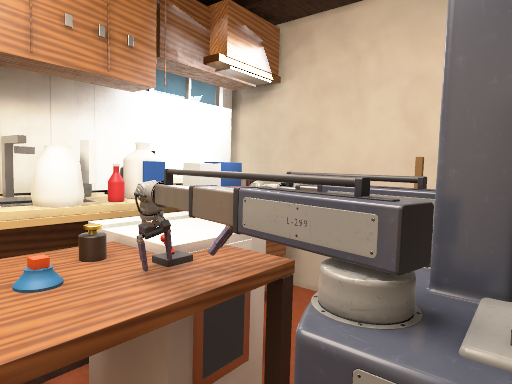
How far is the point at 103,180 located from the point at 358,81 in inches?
88.34

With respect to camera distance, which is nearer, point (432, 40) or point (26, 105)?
point (26, 105)

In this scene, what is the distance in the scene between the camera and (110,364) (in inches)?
62.56

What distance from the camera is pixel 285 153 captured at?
3.47 m

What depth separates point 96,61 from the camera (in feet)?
7.22

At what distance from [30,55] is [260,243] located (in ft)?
5.33

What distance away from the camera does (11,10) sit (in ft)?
6.02

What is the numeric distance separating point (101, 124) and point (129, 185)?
77.8 centimetres

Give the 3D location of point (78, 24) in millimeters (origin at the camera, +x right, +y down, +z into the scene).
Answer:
(-1070, -1009, 2102)

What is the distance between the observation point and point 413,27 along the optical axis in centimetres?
269.1

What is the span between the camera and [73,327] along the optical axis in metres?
0.72

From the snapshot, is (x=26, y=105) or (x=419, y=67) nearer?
(x=26, y=105)

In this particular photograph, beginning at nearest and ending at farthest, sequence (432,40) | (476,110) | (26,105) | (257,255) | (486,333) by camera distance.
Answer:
(486,333) < (476,110) < (257,255) < (26,105) < (432,40)

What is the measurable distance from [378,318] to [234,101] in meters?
3.64

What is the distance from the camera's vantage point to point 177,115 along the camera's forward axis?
3.21 m

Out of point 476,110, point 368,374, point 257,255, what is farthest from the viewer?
point 257,255

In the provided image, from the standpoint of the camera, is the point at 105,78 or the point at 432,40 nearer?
the point at 105,78

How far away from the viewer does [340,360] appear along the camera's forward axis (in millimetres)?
381

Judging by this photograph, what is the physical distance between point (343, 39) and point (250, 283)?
265.2 centimetres

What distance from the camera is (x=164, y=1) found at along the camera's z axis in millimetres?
2562

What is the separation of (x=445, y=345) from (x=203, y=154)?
10.637ft

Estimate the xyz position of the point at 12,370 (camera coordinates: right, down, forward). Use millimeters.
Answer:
(-417, 306, 597)

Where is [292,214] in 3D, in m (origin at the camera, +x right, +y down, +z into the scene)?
(0.056, 0.035, 0.540)
